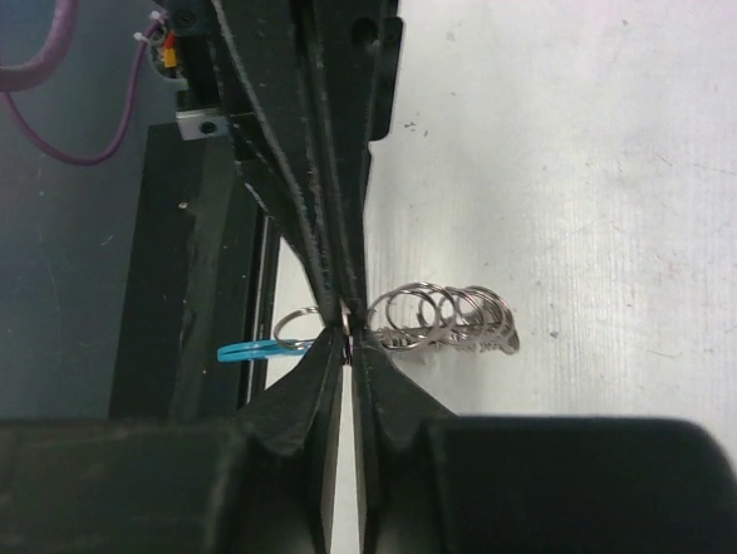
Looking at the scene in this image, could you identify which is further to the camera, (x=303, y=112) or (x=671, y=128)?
(x=671, y=128)

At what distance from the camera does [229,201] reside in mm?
447

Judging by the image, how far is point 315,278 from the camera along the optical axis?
5.53 inches

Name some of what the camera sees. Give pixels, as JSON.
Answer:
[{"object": "keyring", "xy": [445, 318]}]

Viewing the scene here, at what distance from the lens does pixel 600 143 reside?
36.2 cm

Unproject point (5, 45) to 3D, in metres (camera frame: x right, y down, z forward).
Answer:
(-0.439, -0.280, 0.582)

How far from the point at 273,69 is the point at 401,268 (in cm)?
27.3

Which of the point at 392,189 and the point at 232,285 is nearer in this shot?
the point at 392,189

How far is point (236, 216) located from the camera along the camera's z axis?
0.442 m

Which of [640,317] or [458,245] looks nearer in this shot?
[640,317]

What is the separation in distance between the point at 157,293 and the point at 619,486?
1.547 ft

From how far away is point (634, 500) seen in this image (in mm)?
31

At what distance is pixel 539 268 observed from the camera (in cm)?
35.9

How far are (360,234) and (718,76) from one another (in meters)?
0.346

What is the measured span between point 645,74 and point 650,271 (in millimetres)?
146

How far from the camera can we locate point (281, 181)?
167mm

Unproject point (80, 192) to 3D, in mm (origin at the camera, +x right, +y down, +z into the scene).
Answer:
(-300, -88, 504)

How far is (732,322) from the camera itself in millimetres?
319
